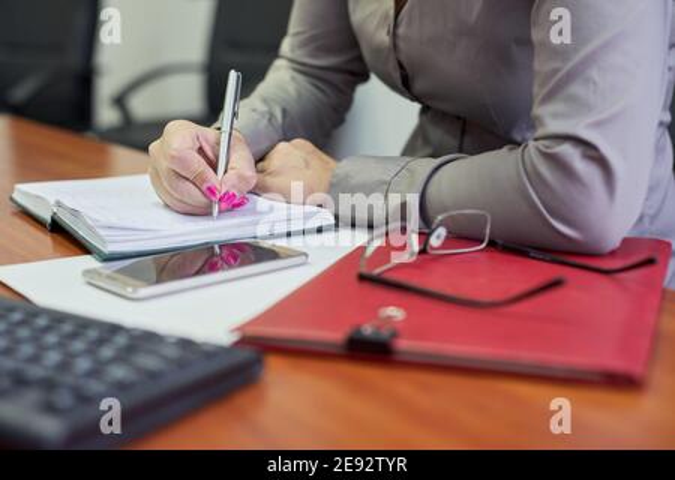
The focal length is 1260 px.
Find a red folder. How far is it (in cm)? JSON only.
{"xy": [495, 335], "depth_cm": 73.4}
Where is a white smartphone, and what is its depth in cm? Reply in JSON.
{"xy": [191, 269], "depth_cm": 84.1}
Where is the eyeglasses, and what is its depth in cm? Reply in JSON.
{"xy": [458, 243], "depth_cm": 92.8}
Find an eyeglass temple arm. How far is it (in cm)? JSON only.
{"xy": [462, 299], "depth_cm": 78.2}
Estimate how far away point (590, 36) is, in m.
0.90
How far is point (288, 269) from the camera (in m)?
0.87
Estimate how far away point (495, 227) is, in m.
0.92
